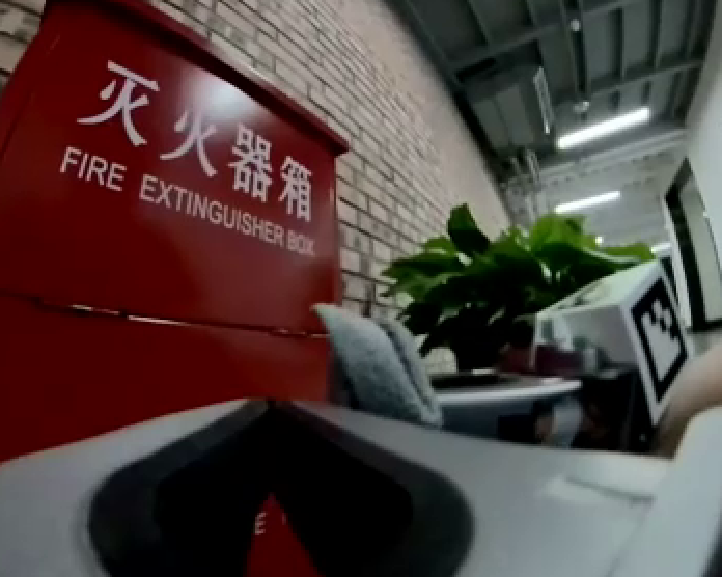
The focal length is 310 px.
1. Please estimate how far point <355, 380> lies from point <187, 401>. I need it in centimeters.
13.7 cm
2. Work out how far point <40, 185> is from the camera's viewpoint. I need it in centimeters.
10.3 cm
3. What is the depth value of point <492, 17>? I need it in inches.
80.1 in
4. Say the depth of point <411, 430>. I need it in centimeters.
9.4 cm
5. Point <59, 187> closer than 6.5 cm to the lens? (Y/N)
N
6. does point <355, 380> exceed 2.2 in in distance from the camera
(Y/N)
Y
